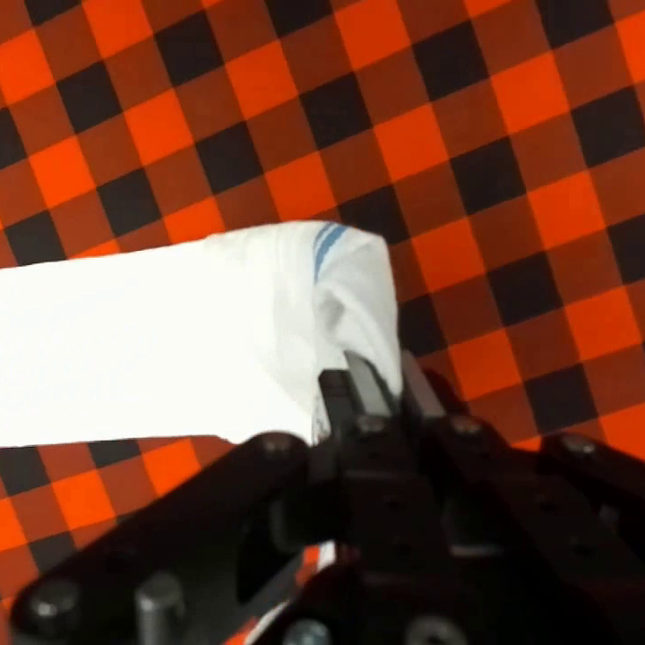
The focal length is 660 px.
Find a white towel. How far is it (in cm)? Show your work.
Location: (171, 341)
Edge pixels: (96, 257), (122, 438)
Size in the image = √((122 − 96)² + (438 − 257)²) = 183 px
Actual size ≈ 13.6 cm
Depth = focal length × actual size / size in the image = 660 × 13.6 / 183 = 49.0 cm
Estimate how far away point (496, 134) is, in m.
0.438
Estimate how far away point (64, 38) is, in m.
0.474
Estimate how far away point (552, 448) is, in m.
0.121
